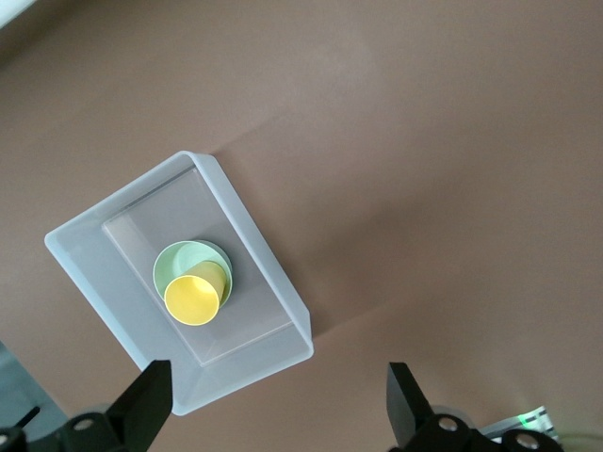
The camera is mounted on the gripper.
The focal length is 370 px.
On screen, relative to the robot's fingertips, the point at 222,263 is higher.
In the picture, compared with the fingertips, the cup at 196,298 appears higher.
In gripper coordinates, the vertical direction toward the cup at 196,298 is down.
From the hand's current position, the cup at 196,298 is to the left.
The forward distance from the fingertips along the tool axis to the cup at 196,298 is 0.351 metres.
